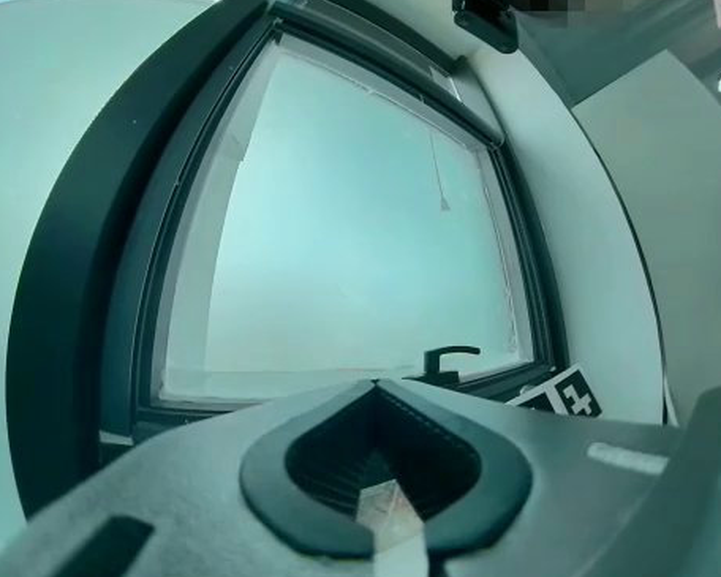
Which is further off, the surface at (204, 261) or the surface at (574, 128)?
The surface at (574, 128).
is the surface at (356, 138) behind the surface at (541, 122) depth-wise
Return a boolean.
False
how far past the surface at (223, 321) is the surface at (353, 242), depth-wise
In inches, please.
Approx. 4.8in.
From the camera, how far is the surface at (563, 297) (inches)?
Approx. 22.2in.
